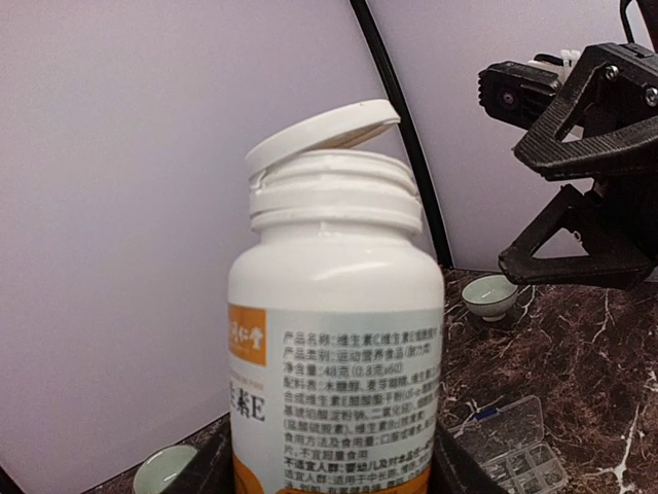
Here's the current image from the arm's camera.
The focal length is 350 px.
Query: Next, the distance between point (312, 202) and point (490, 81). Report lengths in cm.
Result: 18.3cm
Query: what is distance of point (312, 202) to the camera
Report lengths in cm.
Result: 6.4cm
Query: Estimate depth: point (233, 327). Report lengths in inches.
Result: 2.7in
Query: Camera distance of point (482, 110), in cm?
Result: 71.5cm
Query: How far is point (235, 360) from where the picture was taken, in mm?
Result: 67mm
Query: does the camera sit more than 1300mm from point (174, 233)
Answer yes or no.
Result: no
